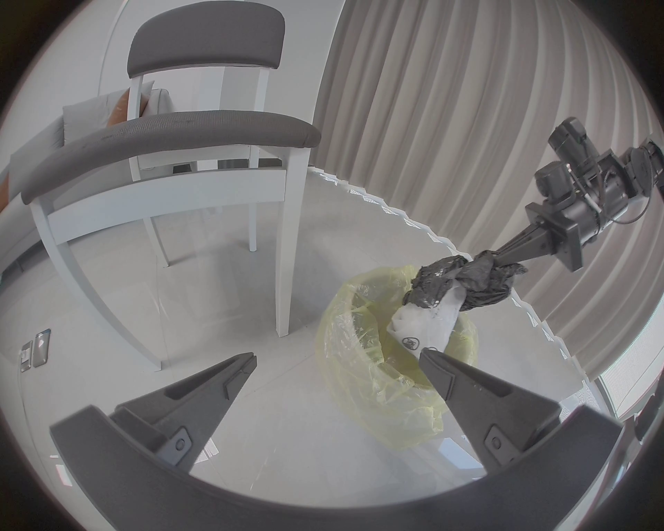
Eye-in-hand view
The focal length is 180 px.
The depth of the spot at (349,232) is 94.4 cm.
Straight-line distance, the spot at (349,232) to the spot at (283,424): 85.3 cm.
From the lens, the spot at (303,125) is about 15.8 cm away.
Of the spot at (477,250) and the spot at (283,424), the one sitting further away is the spot at (477,250).
